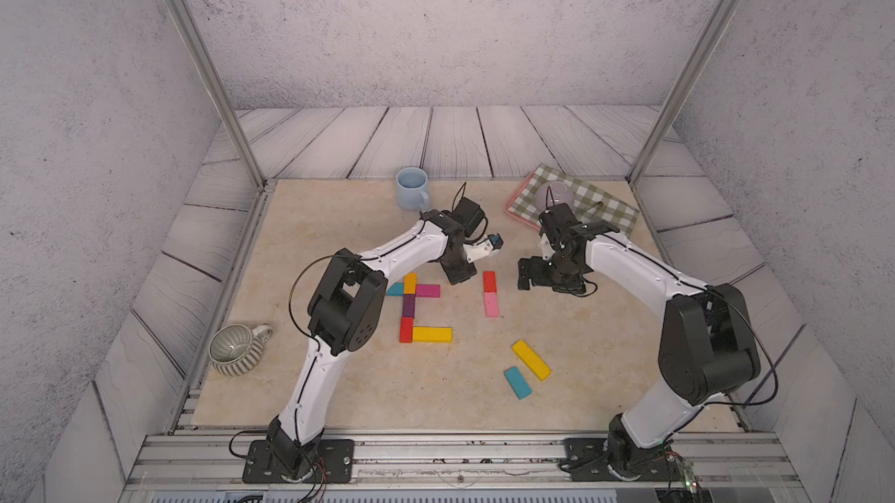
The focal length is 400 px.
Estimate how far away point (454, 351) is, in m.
0.890
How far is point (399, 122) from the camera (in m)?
1.121
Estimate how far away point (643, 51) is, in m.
0.961
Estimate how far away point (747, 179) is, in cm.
83.6
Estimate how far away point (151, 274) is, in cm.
78.2
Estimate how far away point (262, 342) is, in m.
0.879
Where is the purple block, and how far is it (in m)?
(408, 299), 0.962 m
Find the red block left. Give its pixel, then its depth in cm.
(406, 323), 93.7 cm
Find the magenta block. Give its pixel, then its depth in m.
(423, 290), 0.984 m
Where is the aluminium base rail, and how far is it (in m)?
(381, 460), 0.759 m
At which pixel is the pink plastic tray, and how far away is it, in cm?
(523, 187), 120.7 cm
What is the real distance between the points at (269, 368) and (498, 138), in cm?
84.4
